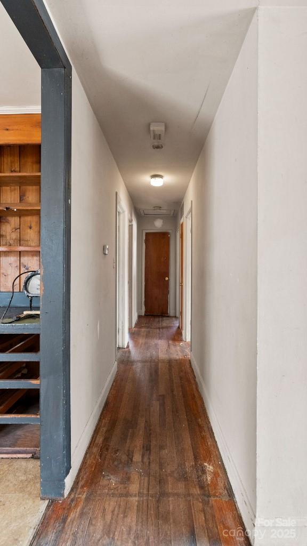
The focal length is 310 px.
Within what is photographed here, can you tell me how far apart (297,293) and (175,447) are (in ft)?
4.57

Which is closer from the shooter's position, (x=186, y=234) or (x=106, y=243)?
(x=106, y=243)

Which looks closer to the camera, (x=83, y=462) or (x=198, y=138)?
(x=83, y=462)

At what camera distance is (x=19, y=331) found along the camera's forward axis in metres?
1.75

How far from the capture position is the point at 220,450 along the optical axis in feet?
6.52

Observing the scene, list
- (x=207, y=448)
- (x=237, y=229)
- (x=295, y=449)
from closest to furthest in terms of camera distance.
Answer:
(x=295, y=449) < (x=237, y=229) < (x=207, y=448)

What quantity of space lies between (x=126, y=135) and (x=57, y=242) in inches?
60.5

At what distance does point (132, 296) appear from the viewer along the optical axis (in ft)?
18.8

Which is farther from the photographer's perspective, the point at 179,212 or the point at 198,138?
the point at 179,212

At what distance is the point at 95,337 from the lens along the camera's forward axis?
2385 mm

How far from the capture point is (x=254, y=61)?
137cm

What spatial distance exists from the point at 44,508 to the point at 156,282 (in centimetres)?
586

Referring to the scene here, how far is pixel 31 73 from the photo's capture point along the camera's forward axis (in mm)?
1819

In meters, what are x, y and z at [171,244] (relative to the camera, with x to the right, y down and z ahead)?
(0.43, -0.68, 7.31)

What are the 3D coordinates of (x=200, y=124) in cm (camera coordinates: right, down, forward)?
(38, -120, 248)

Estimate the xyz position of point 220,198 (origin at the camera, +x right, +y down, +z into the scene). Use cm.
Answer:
(46, -51, 209)

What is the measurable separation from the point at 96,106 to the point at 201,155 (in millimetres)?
1234

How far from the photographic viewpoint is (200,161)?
3.14 m

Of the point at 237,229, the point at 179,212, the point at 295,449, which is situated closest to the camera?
the point at 295,449

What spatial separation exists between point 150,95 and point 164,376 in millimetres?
2672

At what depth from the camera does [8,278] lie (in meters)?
2.55

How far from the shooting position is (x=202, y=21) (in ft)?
4.68

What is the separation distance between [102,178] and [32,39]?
125 cm
